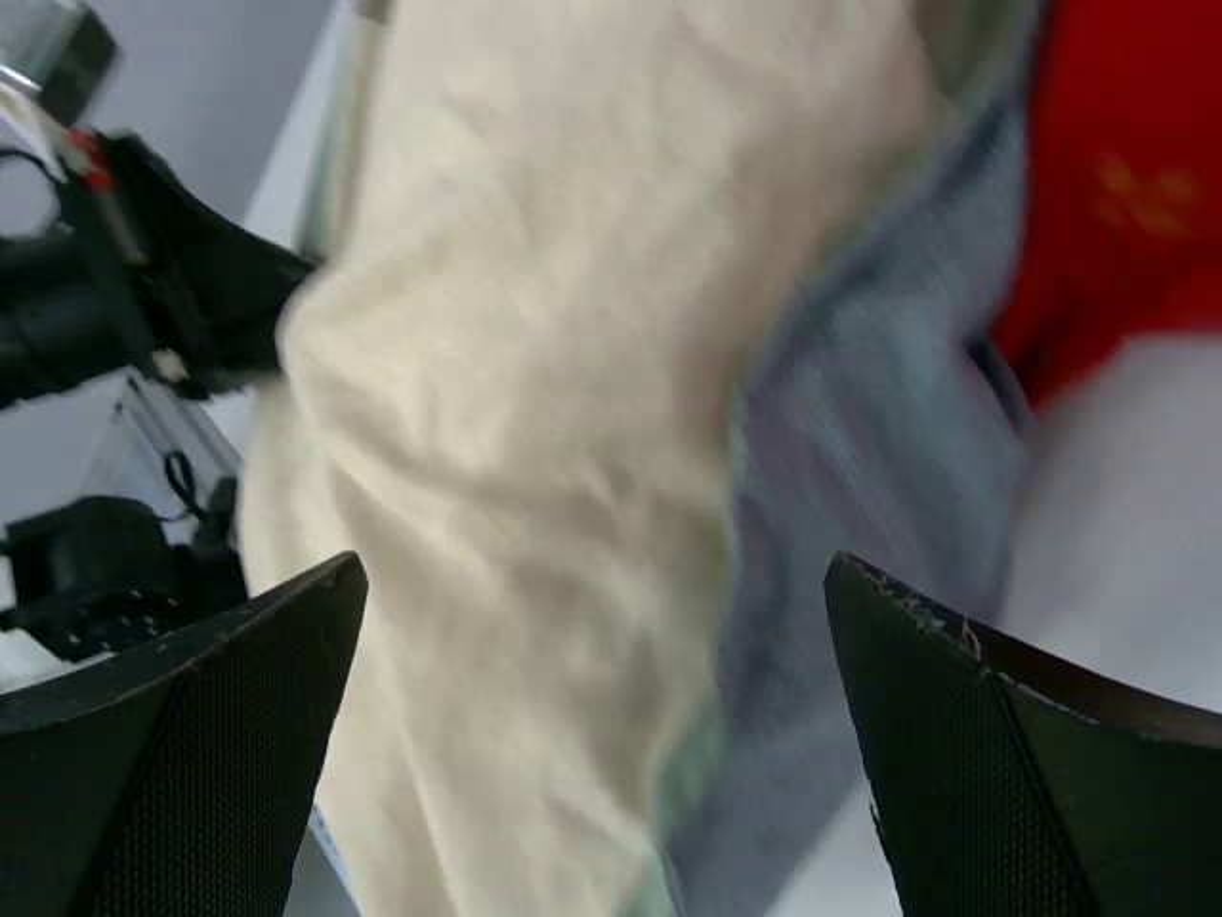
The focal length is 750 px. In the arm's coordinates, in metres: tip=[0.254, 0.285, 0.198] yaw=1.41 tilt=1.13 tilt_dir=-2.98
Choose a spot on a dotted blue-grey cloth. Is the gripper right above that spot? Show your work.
Dotted blue-grey cloth: pixel (875, 440)
Going straight down, the gripper lands at: (646, 569)
Error right in the image ≈ 0.046 m
Error up in the image ≈ 0.029 m
Image right, in the arm's axes = (cos(yaw), sin(yaw)) = (cos(1.41), sin(1.41)) = (0.160, 0.987)
Image up, in the arm's axes = (-sin(yaw), cos(yaw)) = (-0.987, 0.160)
Move = error right · image right + error up · image up = 0.046 · (0.160, 0.987) + 0.029 · (-0.987, 0.160) = (-0.021, 0.050) m
New position = tip + move = (0.254, 0.285) + (-0.021, 0.050) = (0.233, 0.335) m
Length of the move = √((-0.021)² + 0.050²) = 0.054 m
Lined up (within 0.02 m)? 0.054 ≥ 0.02, so no
